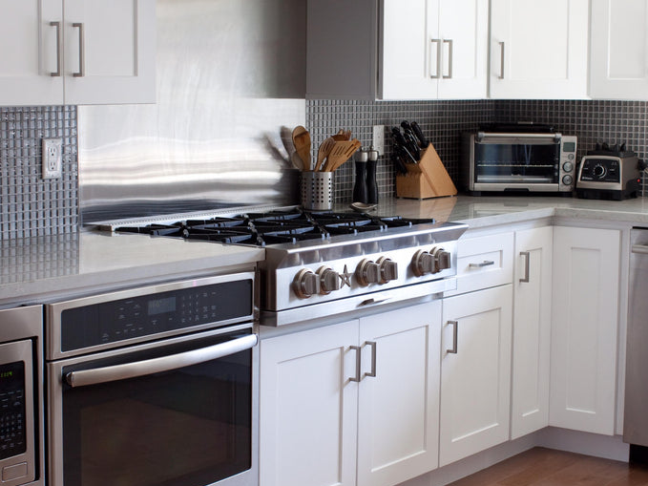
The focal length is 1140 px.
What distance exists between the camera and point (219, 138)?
3.70 m

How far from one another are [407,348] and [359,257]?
45 centimetres

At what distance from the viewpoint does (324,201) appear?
3.90 m

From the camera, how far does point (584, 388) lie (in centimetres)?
412

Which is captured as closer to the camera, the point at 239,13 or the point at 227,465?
the point at 227,465

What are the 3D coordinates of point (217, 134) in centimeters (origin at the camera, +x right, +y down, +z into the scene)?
(-35, -35, 369)

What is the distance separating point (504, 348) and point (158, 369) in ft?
5.44

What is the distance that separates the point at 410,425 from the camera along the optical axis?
3.52m

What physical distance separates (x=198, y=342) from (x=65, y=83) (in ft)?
2.33

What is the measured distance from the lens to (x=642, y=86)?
421 centimetres

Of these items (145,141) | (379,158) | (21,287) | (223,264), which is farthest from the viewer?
(379,158)

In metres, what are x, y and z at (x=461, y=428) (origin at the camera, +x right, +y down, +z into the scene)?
(0.46, 0.62, 3.77)

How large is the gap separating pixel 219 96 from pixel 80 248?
96 cm

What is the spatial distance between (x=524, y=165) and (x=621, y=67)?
1.77ft

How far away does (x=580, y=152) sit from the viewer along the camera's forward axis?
477cm

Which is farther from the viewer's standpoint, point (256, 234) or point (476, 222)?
point (476, 222)

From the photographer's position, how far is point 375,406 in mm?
3356

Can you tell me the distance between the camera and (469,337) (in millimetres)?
3743

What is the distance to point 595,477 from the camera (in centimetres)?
398

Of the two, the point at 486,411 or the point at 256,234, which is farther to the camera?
the point at 486,411

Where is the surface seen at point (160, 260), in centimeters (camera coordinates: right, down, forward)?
(-39, 4, 269)

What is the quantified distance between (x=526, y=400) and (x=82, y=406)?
2.01m

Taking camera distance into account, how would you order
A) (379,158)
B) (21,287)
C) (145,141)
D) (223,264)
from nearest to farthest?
(21,287) < (223,264) < (145,141) < (379,158)
